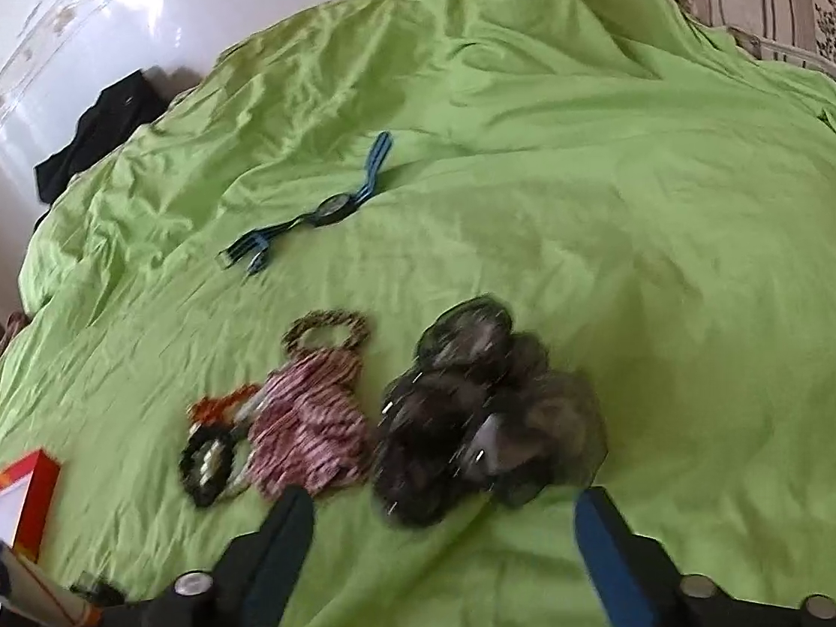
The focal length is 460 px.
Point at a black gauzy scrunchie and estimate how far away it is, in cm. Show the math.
Location: (488, 409)
Edge pixels: (377, 441), (578, 374)
Size in pixels = sqrt((578 - 377)^2 + (441 - 374)^2) = 212 px
Real size: about 7.6 cm
Distance from the camera = focal length * real size / size in pixels = 460 * 7.6 / 212 = 16.5 cm
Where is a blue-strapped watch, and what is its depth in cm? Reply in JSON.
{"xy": [332, 209], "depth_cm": 41.9}
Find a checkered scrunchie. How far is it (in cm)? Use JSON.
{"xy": [311, 423], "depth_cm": 22.3}
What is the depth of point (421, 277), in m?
0.297
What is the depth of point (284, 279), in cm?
37.0
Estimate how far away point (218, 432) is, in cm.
27.4
